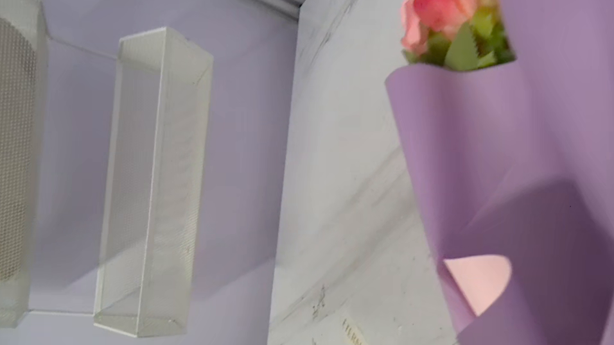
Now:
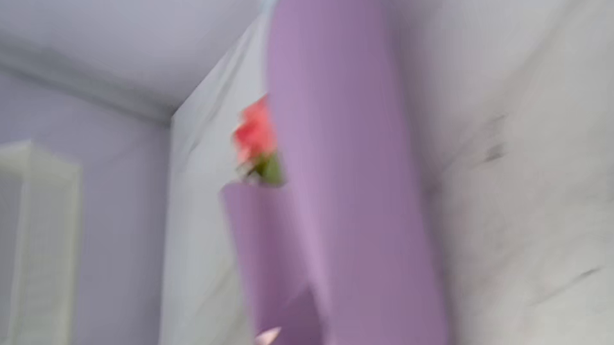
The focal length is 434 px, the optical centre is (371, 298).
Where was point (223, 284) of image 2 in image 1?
[356, 199]
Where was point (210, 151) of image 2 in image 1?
[345, 45]
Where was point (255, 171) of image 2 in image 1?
[432, 54]
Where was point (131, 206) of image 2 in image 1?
[255, 109]
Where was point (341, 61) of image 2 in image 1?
out of view
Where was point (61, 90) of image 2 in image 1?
out of view
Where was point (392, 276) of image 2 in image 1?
out of view
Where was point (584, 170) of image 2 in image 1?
out of view
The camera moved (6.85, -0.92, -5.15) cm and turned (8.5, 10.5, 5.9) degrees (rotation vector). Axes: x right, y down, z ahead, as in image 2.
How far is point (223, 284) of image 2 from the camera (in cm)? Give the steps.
Match in image 1: (356, 199)
Lens distortion: small
With the camera's turn undone = (356, 199) rotated by (-8.5, -10.5, -5.9) degrees = (269, 270)
Parallax in x = 269 - 223 = 46 px
Pixels from centre = 269 - 371 = -102 px
Depth = (focal length * move right - pixels from centre * move ahead) / parallax = (434 * 6.85 - (-102) * (-5.15)) / 46 = (2972.9 - 525.3) / 46 = 2447.6 / 46 = 53.2 cm
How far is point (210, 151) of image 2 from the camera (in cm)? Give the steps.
Match in image 1: (345, 45)
Lens distortion: small, but non-square pixels can throw off triangulation
Depth ~ 59.5 cm
